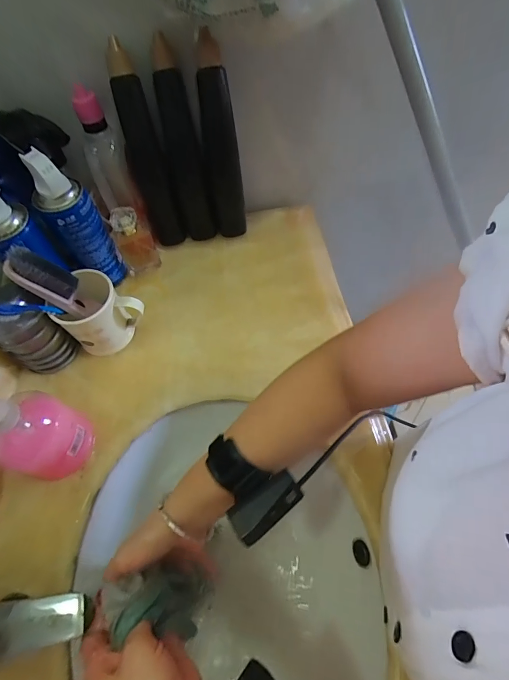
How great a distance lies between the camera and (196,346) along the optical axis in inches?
20.41

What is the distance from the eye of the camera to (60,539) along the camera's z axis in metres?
0.422

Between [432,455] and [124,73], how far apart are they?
1.643 feet

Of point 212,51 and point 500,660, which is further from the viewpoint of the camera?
point 212,51

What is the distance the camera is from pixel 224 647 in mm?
455

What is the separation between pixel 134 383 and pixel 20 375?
159mm

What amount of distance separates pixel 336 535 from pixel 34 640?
0.319m

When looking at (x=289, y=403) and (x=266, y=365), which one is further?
(x=266, y=365)

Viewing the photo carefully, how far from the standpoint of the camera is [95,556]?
0.485 meters

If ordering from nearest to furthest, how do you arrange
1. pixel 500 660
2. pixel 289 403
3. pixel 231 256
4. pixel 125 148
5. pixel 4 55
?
pixel 500 660 < pixel 289 403 < pixel 4 55 < pixel 125 148 < pixel 231 256

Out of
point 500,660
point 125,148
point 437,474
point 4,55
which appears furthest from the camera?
point 125,148

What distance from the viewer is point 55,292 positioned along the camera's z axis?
449 millimetres

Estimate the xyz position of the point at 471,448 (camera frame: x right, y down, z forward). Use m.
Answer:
(0.116, 0.058, 0.202)

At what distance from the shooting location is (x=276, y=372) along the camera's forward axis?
1.644 feet

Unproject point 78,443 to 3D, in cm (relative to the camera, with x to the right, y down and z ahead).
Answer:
(-20.4, 11.9, 43.6)

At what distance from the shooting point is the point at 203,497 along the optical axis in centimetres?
36.5

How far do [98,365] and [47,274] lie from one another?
0.143m

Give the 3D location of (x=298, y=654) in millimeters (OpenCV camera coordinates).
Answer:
(52, 367, 440)

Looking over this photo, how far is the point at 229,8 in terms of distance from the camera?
0.338 m

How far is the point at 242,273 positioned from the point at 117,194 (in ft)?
0.709

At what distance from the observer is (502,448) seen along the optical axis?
0.186 metres

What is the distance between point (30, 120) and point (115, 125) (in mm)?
96

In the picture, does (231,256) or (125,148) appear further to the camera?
(231,256)
